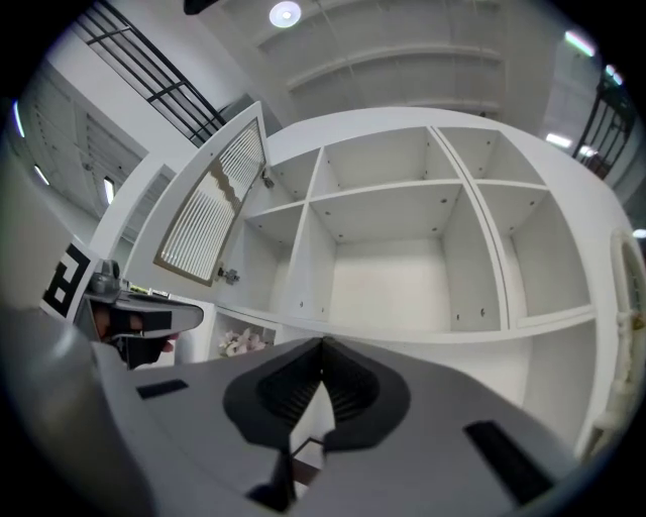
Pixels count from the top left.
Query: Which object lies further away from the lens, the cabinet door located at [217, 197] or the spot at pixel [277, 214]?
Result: The spot at pixel [277, 214]
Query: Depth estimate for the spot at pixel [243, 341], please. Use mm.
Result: 363 millimeters
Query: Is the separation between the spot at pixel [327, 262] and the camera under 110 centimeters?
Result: Yes
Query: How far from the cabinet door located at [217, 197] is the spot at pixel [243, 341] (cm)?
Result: 40.4 centimeters
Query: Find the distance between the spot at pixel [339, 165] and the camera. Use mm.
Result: 584 millimeters
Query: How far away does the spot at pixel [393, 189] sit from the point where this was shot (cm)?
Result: 31.5 centimeters
